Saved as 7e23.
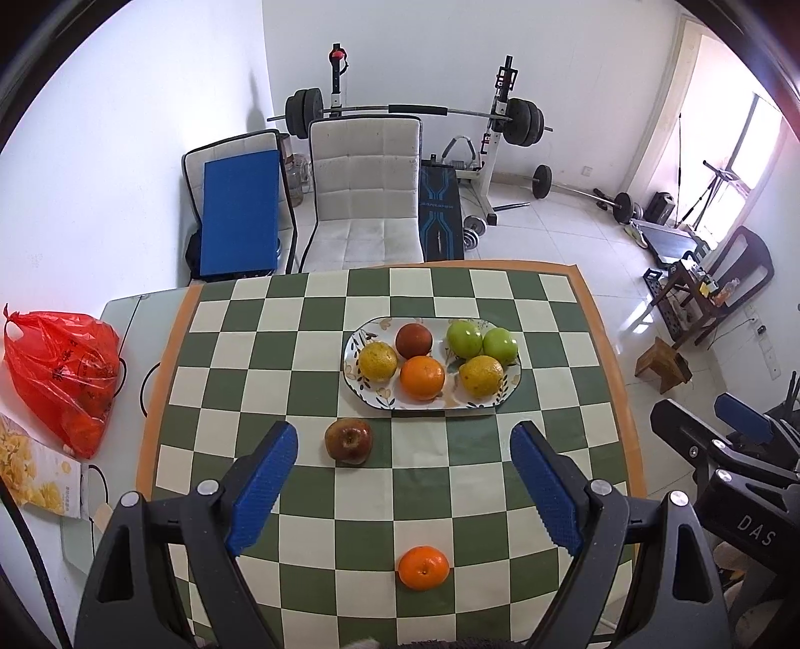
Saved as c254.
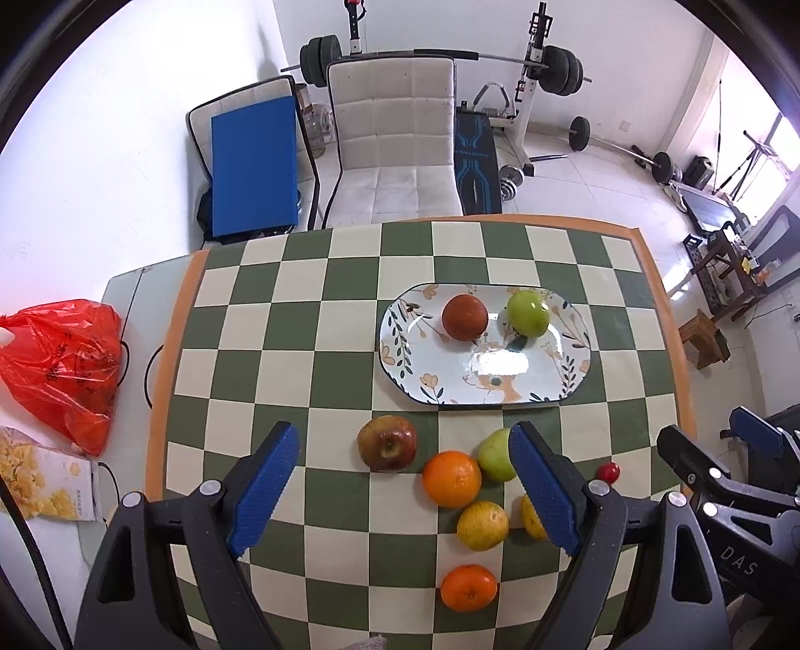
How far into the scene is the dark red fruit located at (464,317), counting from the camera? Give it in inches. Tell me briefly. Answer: Depth: 13.7in.
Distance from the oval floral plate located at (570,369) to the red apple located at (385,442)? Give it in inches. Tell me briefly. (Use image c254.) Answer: It comes to 10.0in.
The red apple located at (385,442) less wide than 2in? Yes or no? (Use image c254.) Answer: no
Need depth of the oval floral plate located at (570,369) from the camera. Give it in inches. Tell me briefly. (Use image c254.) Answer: The camera is 14.1in from the oval floral plate located at (570,369).
